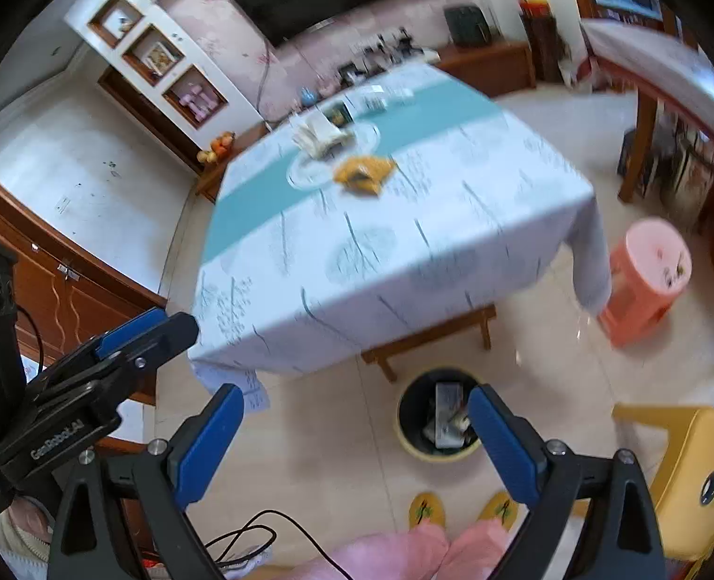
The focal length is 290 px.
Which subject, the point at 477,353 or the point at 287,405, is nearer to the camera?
the point at 477,353

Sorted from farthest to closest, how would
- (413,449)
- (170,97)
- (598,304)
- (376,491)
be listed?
1. (170,97)
2. (376,491)
3. (413,449)
4. (598,304)

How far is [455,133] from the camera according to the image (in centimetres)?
39.5

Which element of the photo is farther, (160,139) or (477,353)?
(160,139)

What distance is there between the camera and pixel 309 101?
154.8 centimetres

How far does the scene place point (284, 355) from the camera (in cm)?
44.3

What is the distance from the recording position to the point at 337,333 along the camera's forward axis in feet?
1.338

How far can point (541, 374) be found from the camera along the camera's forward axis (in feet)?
2.375

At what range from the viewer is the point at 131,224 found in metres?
1.938

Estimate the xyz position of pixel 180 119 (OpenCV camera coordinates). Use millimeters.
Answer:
(-1130, -1124, 1359)

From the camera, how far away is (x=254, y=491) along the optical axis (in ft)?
3.061

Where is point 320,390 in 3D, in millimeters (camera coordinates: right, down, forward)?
(-137, 381, 1037)

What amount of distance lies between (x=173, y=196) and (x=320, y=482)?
3.064 metres

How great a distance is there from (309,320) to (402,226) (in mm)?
168

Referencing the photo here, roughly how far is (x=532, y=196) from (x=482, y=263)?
0.108 m

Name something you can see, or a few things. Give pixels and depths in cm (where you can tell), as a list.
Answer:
- round dark bin (437, 420): 70.9 cm
- yellow snack wrapper (364, 171): 38.7 cm
- yellow chair (684, 470)
- pink stool (647, 277)

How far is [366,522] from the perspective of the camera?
2.369 feet

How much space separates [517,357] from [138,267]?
2633 millimetres
